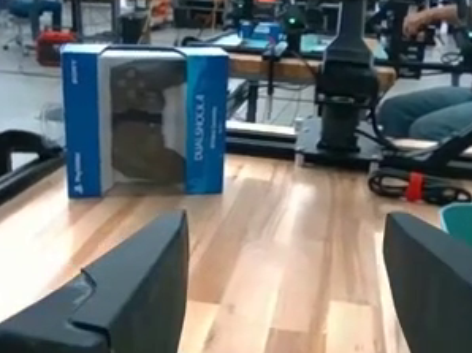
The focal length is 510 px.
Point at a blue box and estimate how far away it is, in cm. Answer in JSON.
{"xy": [146, 91], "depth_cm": 57.4}
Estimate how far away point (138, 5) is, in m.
4.793
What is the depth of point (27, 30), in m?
5.235
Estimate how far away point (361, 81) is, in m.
0.687
